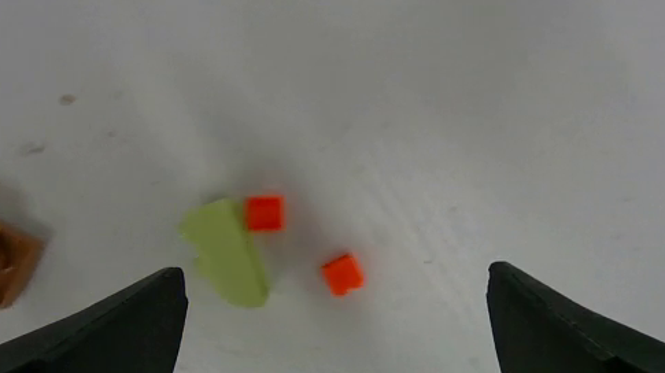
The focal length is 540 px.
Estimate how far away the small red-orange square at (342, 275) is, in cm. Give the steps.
True span ≈ 1.6 cm
Endpoints: (328, 283), (360, 267)
Span in pixels = √((360 − 328)² + (283 − 267)²) = 36 px
Distance from the camera = focal length × true span ÷ span in pixels = 540 × 1.6 ÷ 36 = 24.0 cm
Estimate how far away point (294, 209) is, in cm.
25.5
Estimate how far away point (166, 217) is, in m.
0.250
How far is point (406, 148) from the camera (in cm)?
26.0
